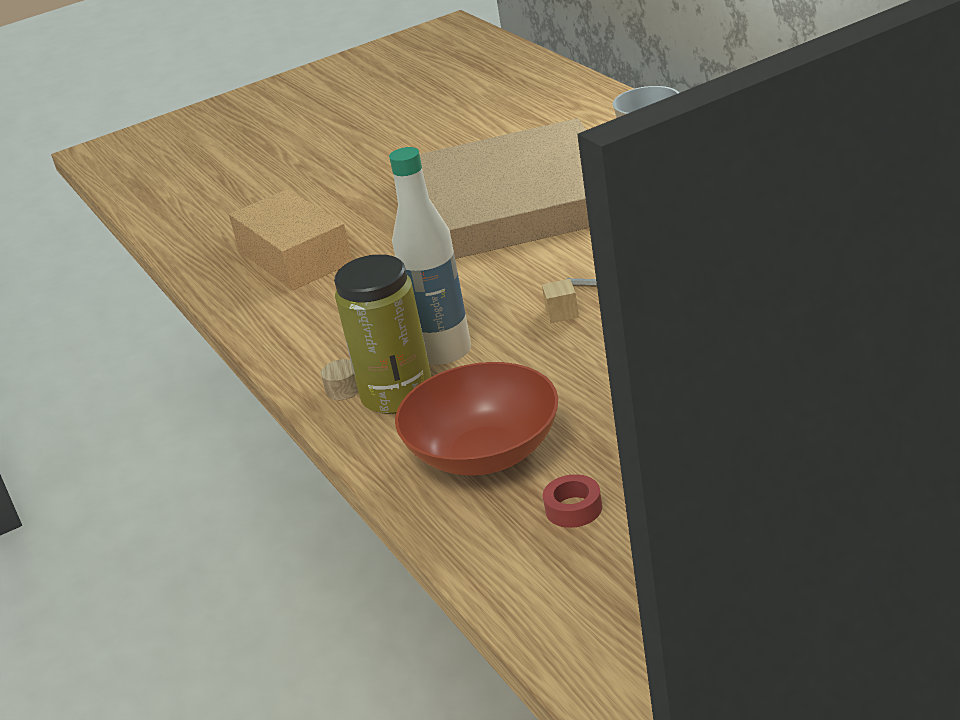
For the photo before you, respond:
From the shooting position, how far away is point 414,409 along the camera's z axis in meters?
1.382

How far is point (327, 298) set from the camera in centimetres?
166.2

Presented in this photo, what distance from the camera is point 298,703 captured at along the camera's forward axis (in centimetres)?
221.7

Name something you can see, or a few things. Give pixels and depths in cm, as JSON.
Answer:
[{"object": "box", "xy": [509, 188], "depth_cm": 173.5}, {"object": "bowl", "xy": [477, 417], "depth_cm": 140.3}]

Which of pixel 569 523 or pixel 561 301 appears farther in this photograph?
pixel 561 301

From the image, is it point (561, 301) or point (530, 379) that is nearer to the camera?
point (530, 379)

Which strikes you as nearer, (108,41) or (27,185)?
(27,185)

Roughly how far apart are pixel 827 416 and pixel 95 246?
3131mm

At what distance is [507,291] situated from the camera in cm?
161.1

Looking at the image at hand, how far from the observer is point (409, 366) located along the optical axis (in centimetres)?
141.5

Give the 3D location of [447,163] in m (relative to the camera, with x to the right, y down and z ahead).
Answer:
(-0.041, -0.251, 1.822)

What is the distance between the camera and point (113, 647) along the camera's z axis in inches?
94.13

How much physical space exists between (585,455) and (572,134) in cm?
62.7

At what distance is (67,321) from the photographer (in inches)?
132.54

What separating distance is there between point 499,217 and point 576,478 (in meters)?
0.486

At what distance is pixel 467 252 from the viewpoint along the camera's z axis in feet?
5.546

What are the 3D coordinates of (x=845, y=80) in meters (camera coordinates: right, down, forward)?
(0.179, -0.137, 0.699)

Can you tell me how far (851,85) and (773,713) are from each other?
0.404 metres
